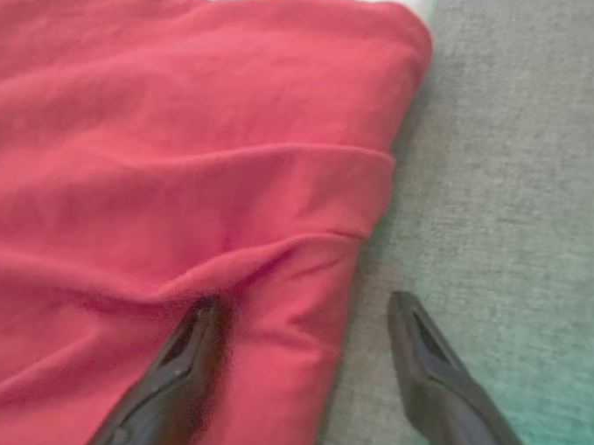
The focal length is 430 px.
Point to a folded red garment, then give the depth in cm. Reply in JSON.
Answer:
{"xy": [88, 184], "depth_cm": 10.0}

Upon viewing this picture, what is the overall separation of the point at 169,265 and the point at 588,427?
0.296 ft

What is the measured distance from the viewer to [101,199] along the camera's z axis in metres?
0.100

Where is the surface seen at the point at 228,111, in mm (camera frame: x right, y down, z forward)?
(-16, -26, 104)

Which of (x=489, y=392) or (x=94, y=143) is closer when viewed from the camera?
(x=489, y=392)

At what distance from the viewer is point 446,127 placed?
12.2cm

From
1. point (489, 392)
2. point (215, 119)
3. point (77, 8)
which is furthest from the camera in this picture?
point (77, 8)

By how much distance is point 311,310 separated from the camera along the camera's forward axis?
87 mm

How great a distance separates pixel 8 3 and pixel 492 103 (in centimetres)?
13.8

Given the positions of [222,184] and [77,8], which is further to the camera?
[77,8]

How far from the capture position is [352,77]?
0.106 m

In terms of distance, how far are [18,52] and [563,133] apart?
0.476 ft

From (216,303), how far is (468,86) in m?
0.094

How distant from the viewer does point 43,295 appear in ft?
0.321

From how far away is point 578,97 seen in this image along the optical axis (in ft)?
0.370

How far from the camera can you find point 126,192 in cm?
9.9

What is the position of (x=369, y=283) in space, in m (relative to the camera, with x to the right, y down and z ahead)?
(0.018, 0.015, 0.104)

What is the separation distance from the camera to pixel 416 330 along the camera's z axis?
88 millimetres
